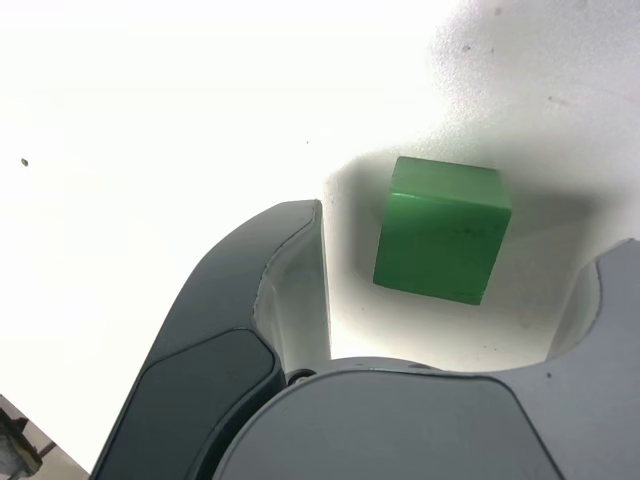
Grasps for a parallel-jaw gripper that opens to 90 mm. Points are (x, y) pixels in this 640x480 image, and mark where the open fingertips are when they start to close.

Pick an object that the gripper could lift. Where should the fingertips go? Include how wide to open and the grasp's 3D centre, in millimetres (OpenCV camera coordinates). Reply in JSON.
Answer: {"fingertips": [[363, 203], [516, 226]], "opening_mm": 61, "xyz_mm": [49, -11, 160]}

